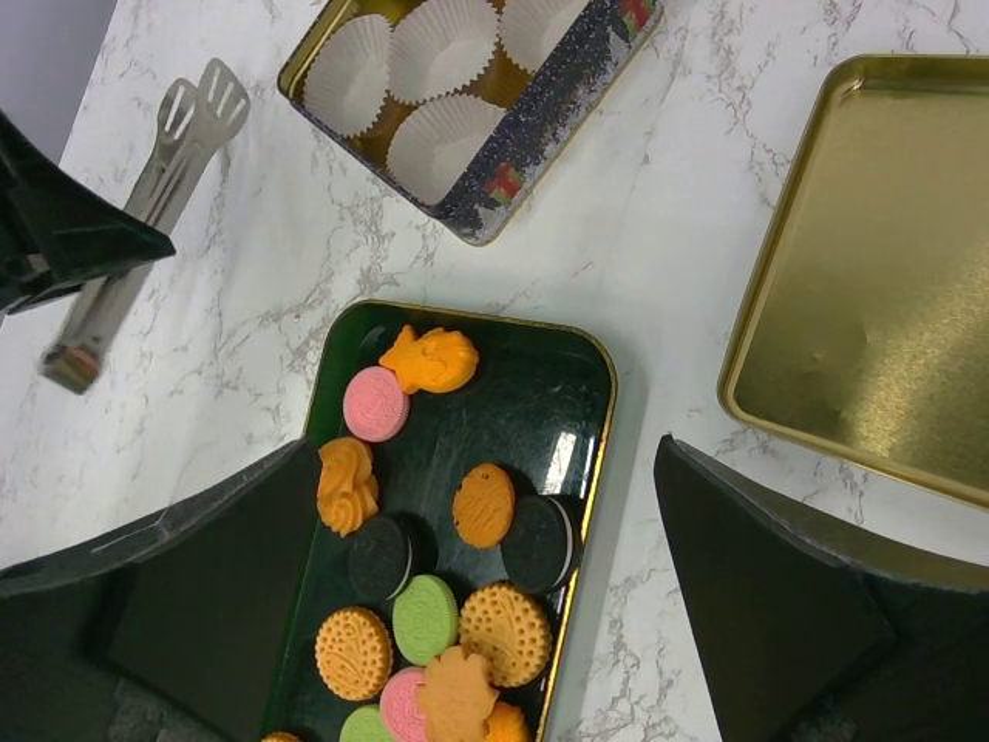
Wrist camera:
Query: Using a depth slice that isolates whichever of the paper cups at (441, 47) and the gold lid at (881, 294) is nearer, would the slice contain the gold lid at (881, 294)?
Result: yes
Query: Would the gold lid at (881, 294) be right of centre in a horizontally flipped copy of this image?
Result: no
Query: If the gold lid at (881, 294) were nudged slightly to the right in the image, would the gap between it and the paper cups at (441, 47) in the photo shrink?
Result: no
Query: After rotating the image 180 degrees, would the cookies at (418, 619) be shown higher than the gold lid at (881, 294)?
Result: yes
